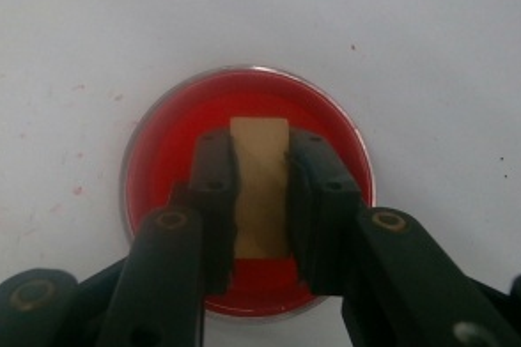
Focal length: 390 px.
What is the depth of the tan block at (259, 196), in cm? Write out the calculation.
Real size ~ 3.6 cm
Edges: (259, 117), (259, 259)
Apparent size = 259 - 117 = 142 px
Distance = focal length * real size / apparent size = 390 * 3.6 / 142 = 9.9 cm
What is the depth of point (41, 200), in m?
0.130
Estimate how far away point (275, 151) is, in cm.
9.8
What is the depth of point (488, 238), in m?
0.137
